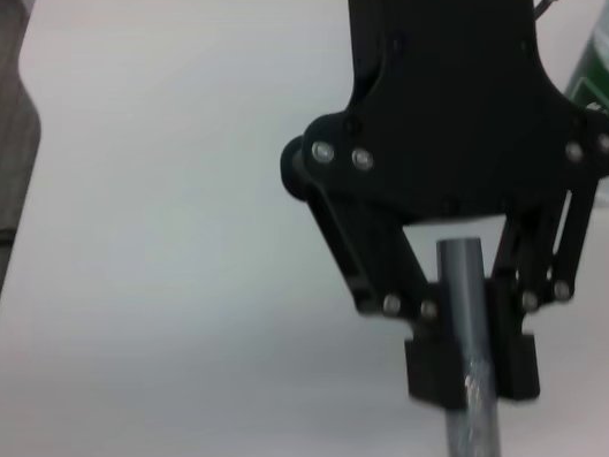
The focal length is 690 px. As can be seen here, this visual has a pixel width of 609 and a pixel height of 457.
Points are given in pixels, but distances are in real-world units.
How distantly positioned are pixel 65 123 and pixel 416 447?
0.806 feet

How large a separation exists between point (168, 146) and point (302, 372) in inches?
5.63

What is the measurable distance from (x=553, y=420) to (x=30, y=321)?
235mm

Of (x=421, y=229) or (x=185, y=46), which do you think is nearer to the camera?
(x=421, y=229)

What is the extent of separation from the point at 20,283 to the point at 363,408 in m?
0.170

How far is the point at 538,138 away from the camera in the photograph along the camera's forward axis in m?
0.178

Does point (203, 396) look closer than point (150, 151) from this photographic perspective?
Yes

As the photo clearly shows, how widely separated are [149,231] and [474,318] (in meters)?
0.206

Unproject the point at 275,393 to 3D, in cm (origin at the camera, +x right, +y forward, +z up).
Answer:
(-1.3, 30.2, -7.2)

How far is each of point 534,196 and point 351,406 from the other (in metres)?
0.153

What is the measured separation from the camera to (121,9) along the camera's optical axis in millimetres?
421

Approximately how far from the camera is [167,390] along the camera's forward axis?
0.303 meters

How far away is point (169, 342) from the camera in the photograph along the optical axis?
1.031ft

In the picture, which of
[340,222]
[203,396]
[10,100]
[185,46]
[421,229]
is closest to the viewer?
[340,222]

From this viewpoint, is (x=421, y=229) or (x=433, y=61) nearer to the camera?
(x=433, y=61)

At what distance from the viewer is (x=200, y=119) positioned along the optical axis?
0.379 m

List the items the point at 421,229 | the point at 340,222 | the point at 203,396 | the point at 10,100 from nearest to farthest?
the point at 340,222, the point at 203,396, the point at 421,229, the point at 10,100

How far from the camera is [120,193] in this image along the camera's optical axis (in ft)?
1.166

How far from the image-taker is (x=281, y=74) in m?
0.395

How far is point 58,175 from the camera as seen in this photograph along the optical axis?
361mm

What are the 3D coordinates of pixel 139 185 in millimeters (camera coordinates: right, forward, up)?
(-84, 358, 22)

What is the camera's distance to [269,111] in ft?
1.253

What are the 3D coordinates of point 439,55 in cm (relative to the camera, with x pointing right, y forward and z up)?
(3.3, 17.2, 4.2)
